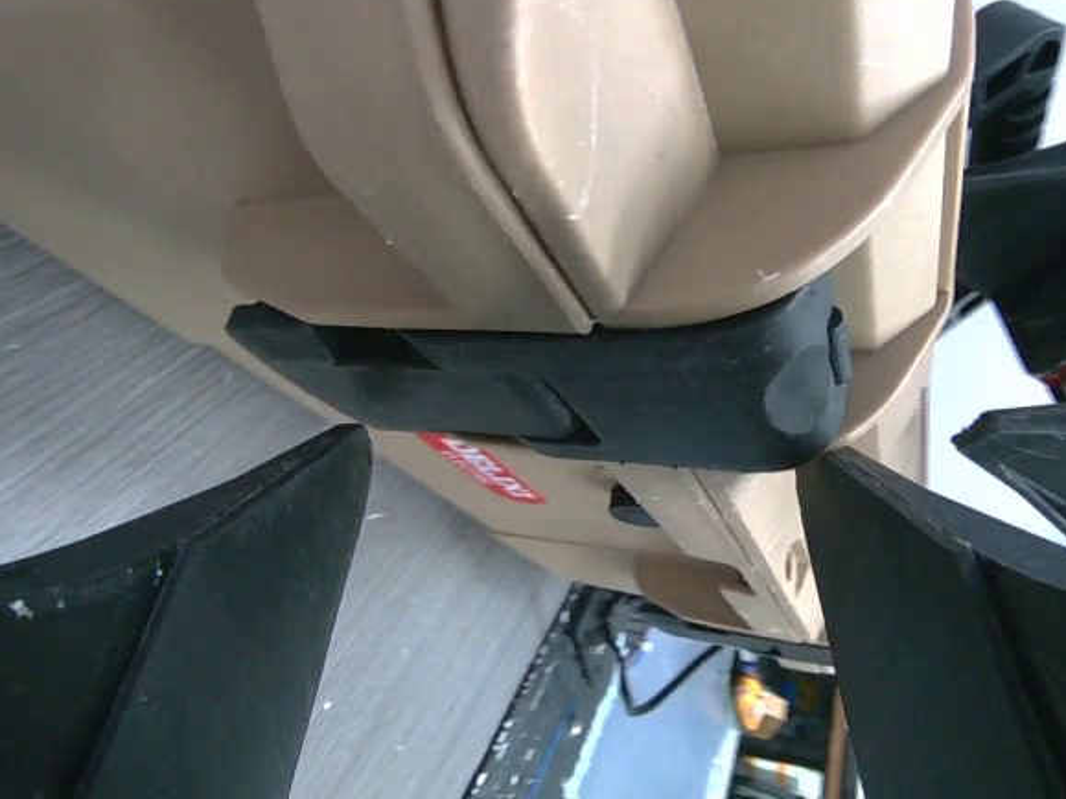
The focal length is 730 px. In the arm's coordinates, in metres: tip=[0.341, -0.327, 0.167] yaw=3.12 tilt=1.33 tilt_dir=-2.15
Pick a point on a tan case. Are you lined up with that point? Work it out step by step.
Tan case: pixel (435, 122)
Where the gripper would land if it went straight down: (119, 432)
Gap right in the image ≈ -0.078 m, ignoring height (the point only appears right of the landing spot because of the viewpoint)
Gap up in the image ≈ 0.034 m
Image right, in the arm's axes = (cos(yaw), sin(yaw)) = (cos(3.12), sin(3.12)) = (-1.000, 0.022)
Image up, in the arm's axes = (-sin(yaw), cos(yaw)) = (-0.022, -1.000)
Move = gap right × image right + gap up × image up = -0.078 × (-1.000, 0.022) + 0.034 × (-0.022, -1.000) = (0.077, -0.036) m
Target = tip + move = (0.341, -0.327) + (0.077, -0.036) = (0.418, -0.363) m
Distance to move = √(0.077² + (-0.036)²) = 0.085 m
Lined up (within 0.02 m)? 0.085 ≥ 0.02, so no
